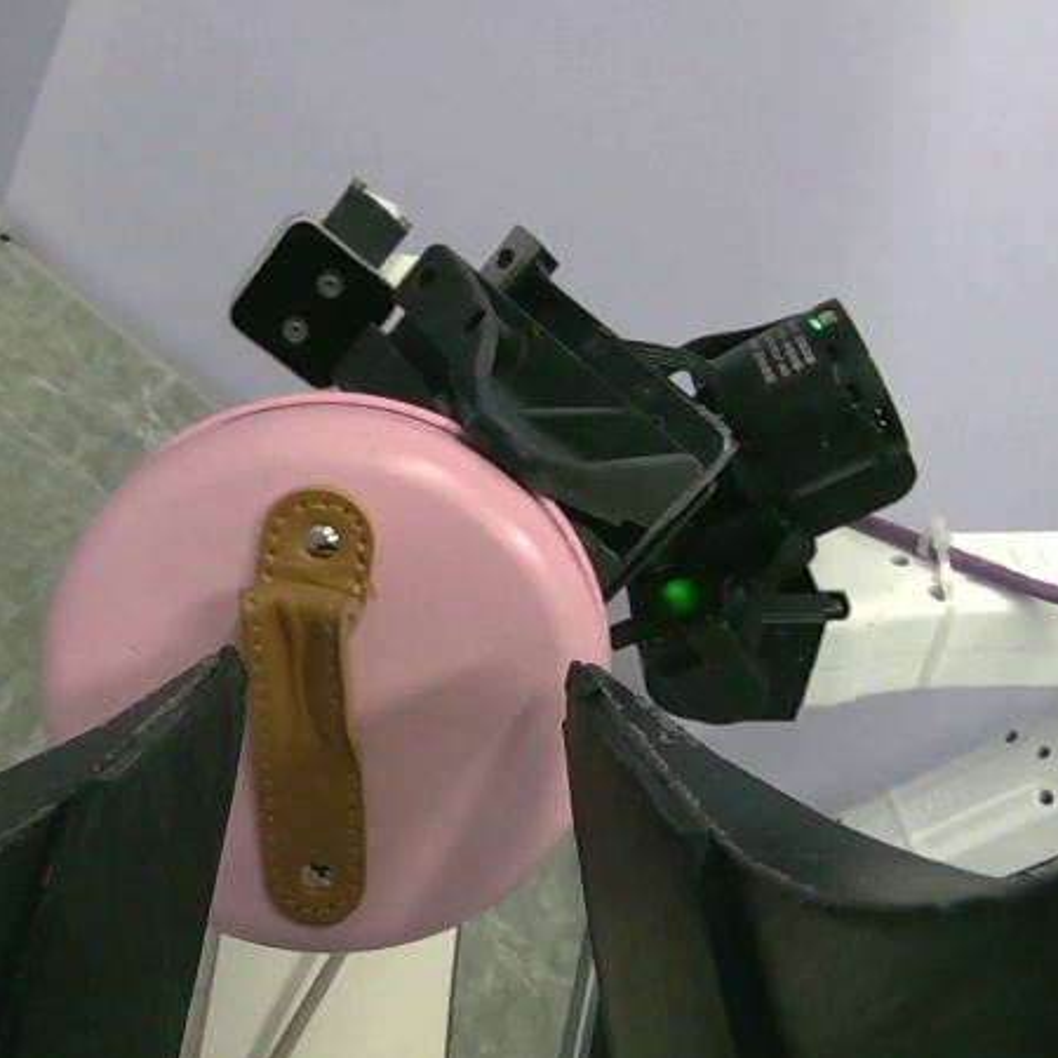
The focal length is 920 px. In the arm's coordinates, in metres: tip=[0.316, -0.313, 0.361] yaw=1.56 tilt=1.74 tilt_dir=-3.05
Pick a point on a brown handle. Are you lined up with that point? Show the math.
Brown handle: at (304, 605)
Spot straight below the gripper: (366, 721)
Offset right in the image ≈ -0.019 m
Offset up in the image ≈ 0.005 m
Image right, in the arm's axes = (cos(yaw), sin(yaw)) = (cos(1.56), sin(1.56)) = (0.011, 1.000)
Image up, in the arm's axes = (-sin(yaw), cos(yaw)) = (-1.000, 0.011)
Move = offset right * image right + offset up * image up = -0.019 * (0.011, 1.000) + 0.005 * (-1.000, 0.011) = (-0.005, -0.019) m
Goal = tip + move = (0.316, -0.313) + (-0.005, -0.019) = (0.311, -0.332) m
Distance to move = sqrt((-0.005)^2 + (-0.019)^2) = 0.01965 m
Lined up (within 0.02 m)? 0.01965 < 0.02, so yes
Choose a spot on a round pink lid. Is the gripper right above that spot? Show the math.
Round pink lid: at (480, 612)
Spot straight below the gripper: (366, 721)
Offset right in the image ≈ 0.009 m
Offset up in the image ≈ 0.013 m
Image right, in the arm's axes = (cos(yaw), sin(yaw)) = (cos(1.56), sin(1.56)) = (0.011, 1.000)
Image up, in the arm's axes = (-sin(yaw), cos(yaw)) = (-1.000, 0.011)
Move = offset right * image right + offset up * image up = 0.009 * (0.011, 1.000) + 0.013 * (-1.000, 0.011) = (-0.013, 0.009) m
Goal = tip + move = (0.316, -0.313) + (-0.013, 0.009) = (0.303, -0.304) m
Distance to move = sqrt((-0.013)^2 + 0.009^2) = 0.016 m
Lined up (within 0.02 m)? 0.016 < 0.02, so yes
